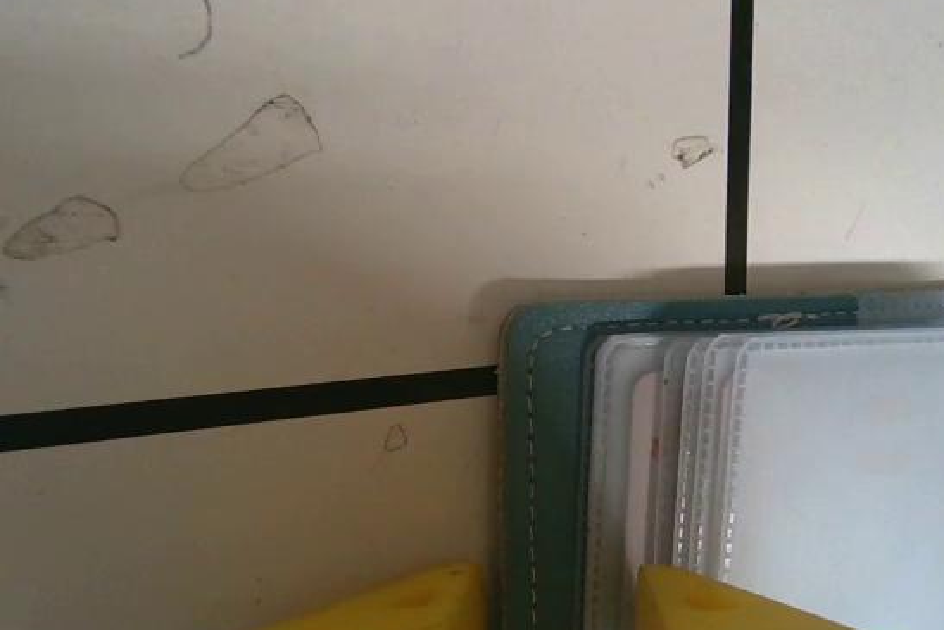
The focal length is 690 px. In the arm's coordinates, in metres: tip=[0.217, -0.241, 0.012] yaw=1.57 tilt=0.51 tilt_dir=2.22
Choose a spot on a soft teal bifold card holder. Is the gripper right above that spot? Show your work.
Soft teal bifold card holder: pixel (532, 466)
Going straight down, the gripper lands at: (557, 593)
Offset right in the picture: about -0.003 m
Offset up in the picture: about 0.018 m
Picture right, in the arm's axes = (cos(yaw), sin(yaw)) = (cos(1.57), sin(1.57)) = (0.001, 1.000)
Picture up, in the arm's axes = (-sin(yaw), cos(yaw)) = (-1.000, 0.001)
Move = offset right * picture right + offset up * picture up = -0.003 * (0.001, 1.000) + 0.018 * (-1.000, 0.001) = (-0.018, -0.003) m
Goal = tip + move = (0.217, -0.241) + (-0.018, -0.003) = (0.199, -0.244) m
Length of the move = sqrt((-0.018)^2 + (-0.003)^2) = 0.018 m
Lined up (within 0.02 m)? 0.018 < 0.02, so yes
